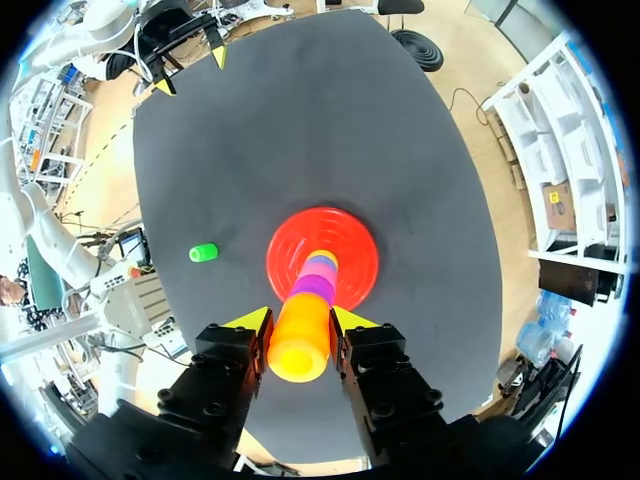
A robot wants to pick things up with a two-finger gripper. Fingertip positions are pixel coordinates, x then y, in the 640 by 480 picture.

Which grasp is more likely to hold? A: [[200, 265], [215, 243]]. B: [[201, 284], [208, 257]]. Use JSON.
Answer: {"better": "A", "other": "finger_hits_object"}

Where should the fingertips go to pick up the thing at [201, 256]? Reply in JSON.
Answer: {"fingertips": [[203, 238], [208, 265]]}

